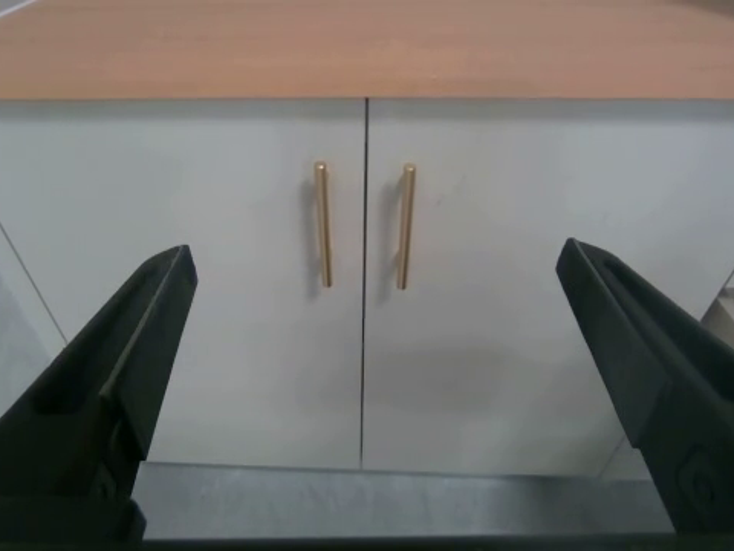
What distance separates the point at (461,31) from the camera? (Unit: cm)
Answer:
51.3
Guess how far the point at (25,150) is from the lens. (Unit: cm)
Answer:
44.9
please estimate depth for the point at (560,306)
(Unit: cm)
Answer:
58.2
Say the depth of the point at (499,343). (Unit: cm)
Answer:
63.0
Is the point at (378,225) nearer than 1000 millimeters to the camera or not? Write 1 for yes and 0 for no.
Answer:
1
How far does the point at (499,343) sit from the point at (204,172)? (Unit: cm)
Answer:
40.4
